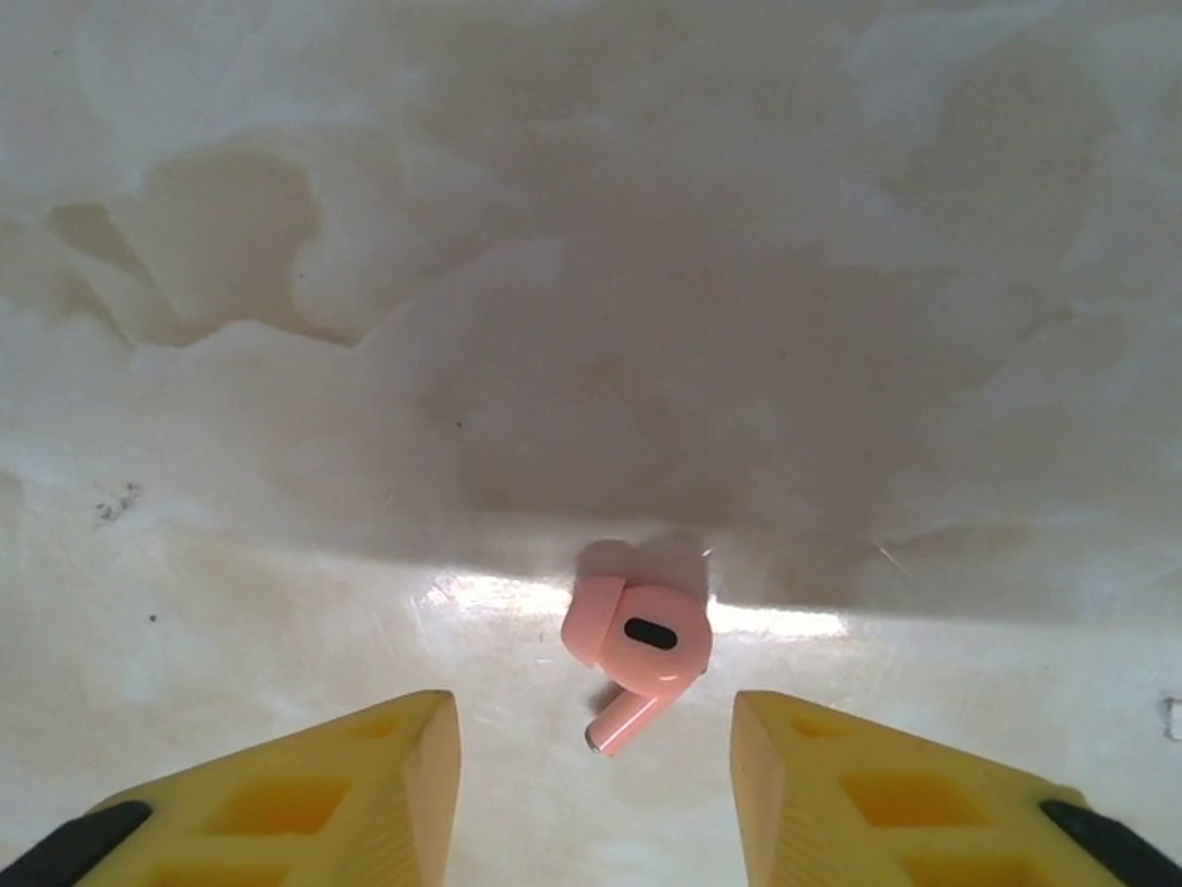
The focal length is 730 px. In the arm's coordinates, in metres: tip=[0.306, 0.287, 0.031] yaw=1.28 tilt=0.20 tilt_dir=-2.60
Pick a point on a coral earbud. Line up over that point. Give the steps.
Coral earbud: pixel (647, 632)
Going straight down, the gripper lands at: (606, 677)
Gap right in the image ≈ 0.006 m
Gap up in the image ≈ 0.006 m
Image right, in the arm's axes = (cos(yaw), sin(yaw)) = (cos(1.28), sin(1.28)) = (0.287, 0.958)
Image up, in the arm's axes = (-sin(yaw), cos(yaw)) = (-0.958, 0.287)
Move = gap right * image right + gap up * image up = 0.006 * (0.287, 0.958) + 0.006 * (-0.958, 0.287) = (-0.004, 0.007) m
Goal = tip + move = (0.306, 0.287) + (-0.004, 0.007) = (0.302, 0.294) m
Length of the move = sqrt((-0.004)^2 + 0.007^2) = 0.008 m
Lined up to begin with (within 0.02 m)? 0.008 < 0.02, so yes
